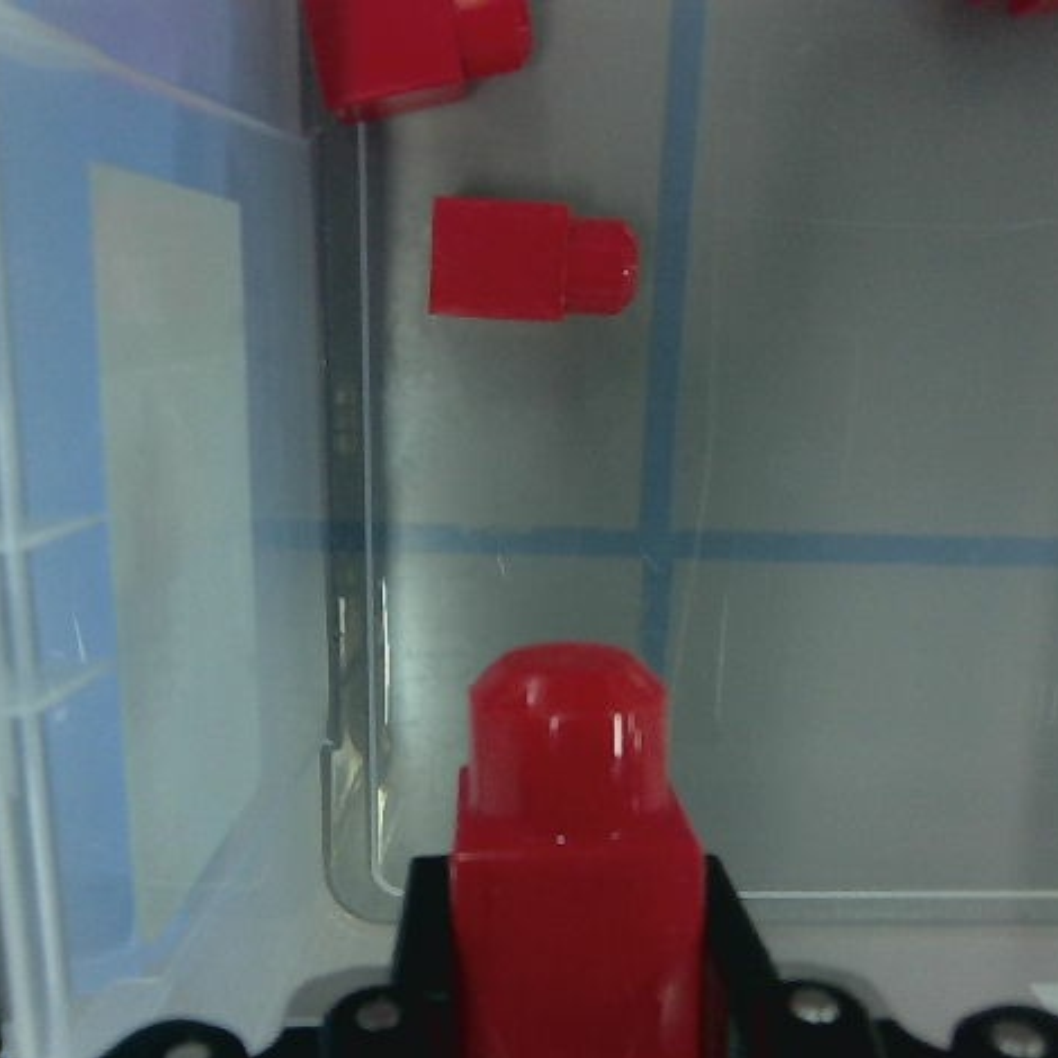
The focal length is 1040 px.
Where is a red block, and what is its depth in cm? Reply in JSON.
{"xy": [575, 865], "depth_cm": 12.7}
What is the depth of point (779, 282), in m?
0.313
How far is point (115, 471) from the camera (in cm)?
19.0
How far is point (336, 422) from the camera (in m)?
0.325
